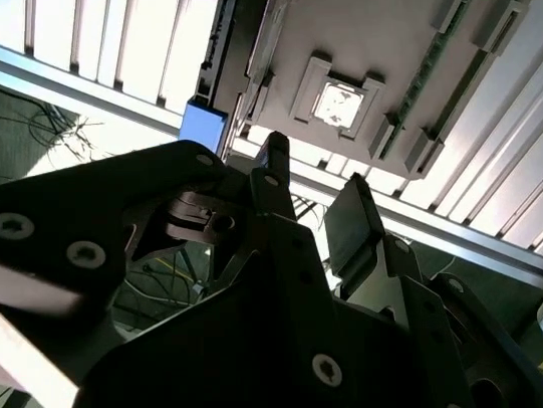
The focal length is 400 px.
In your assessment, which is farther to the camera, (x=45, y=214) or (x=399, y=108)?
(x=399, y=108)

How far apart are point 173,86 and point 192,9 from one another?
6.7 centimetres

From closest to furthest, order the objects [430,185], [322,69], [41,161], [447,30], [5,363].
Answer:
1. [5,363]
2. [447,30]
3. [322,69]
4. [430,185]
5. [41,161]

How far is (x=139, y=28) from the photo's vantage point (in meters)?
0.33

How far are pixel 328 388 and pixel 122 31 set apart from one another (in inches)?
13.70

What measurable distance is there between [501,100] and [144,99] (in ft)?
1.03

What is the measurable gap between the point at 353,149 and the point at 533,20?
0.17 meters

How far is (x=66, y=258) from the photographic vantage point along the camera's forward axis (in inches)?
2.65

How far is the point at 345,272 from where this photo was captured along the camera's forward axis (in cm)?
12.6

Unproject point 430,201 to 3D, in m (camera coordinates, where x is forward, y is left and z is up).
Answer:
(0.390, -0.158, 0.002)

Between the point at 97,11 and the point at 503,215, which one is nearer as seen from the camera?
the point at 97,11

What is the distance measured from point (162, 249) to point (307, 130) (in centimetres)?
25.7

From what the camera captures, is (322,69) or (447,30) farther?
(322,69)

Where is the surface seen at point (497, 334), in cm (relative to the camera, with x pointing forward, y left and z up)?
(10.6, -6.2, -3.6)

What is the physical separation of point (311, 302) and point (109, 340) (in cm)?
3.7

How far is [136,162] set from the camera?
0.10 meters

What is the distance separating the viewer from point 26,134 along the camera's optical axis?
4.364 feet

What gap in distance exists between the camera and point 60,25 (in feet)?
1.10

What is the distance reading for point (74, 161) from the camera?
137.0 cm

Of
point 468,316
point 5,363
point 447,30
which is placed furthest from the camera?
point 447,30

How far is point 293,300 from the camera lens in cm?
7.5

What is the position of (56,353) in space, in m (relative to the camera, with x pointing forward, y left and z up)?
(0.064, 0.035, -0.024)

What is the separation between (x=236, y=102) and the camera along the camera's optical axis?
7.67 inches
